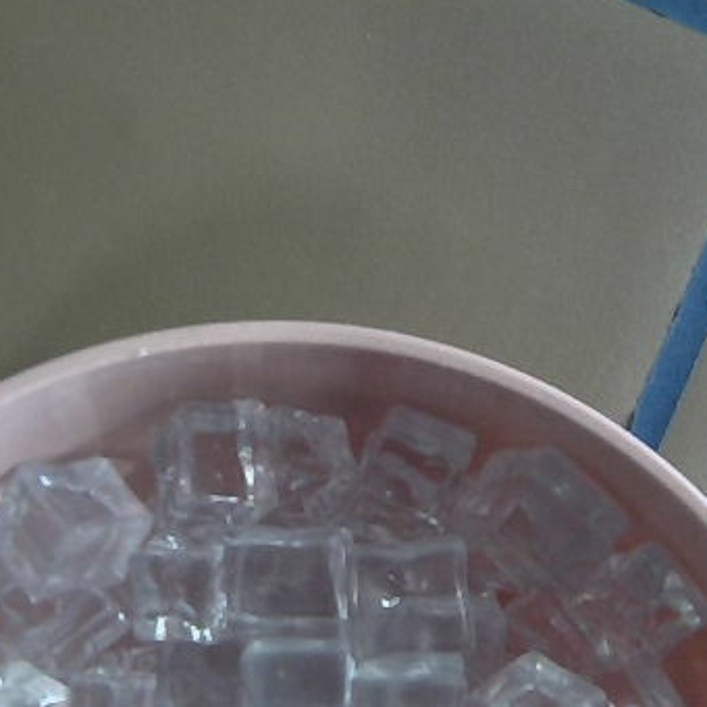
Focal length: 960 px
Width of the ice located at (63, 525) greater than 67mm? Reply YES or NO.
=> NO
